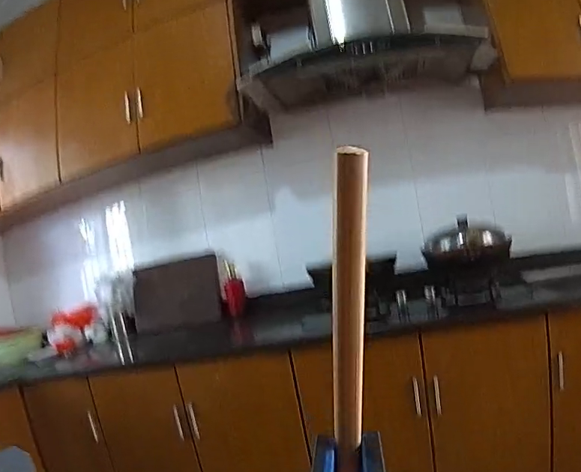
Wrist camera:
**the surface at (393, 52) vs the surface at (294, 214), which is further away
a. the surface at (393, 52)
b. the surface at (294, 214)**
b

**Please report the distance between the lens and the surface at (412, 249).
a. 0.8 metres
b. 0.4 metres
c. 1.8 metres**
c

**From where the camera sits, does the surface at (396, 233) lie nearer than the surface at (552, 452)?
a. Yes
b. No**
b

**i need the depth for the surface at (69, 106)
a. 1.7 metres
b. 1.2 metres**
a

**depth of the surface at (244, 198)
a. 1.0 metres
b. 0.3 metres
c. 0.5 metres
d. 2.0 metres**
d

